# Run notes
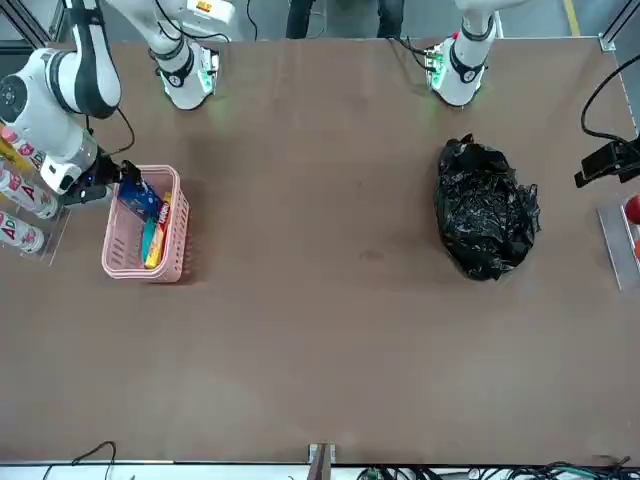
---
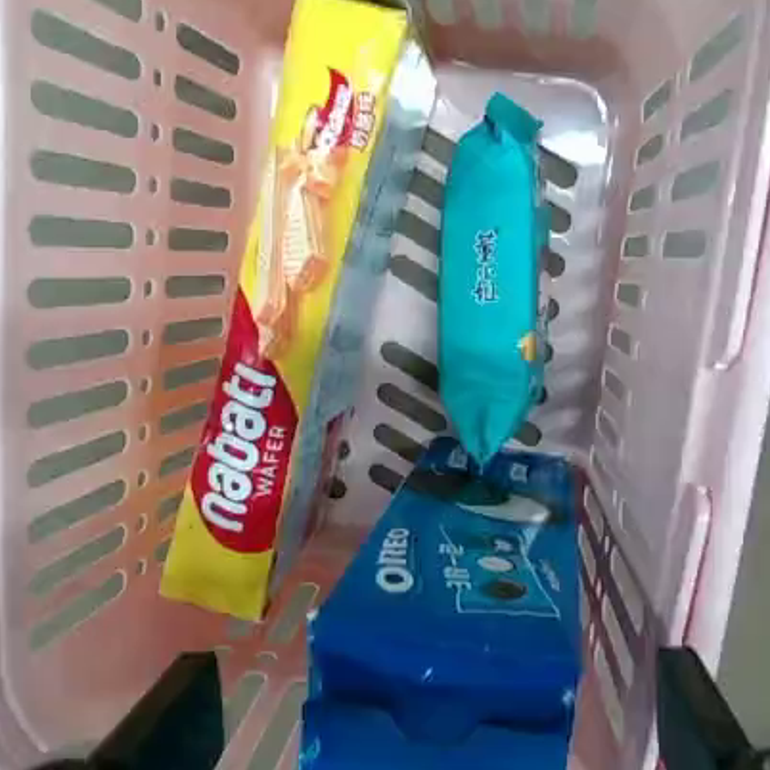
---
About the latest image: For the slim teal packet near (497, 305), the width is 36 mm.
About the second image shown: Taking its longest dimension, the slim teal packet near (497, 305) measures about 131 mm.
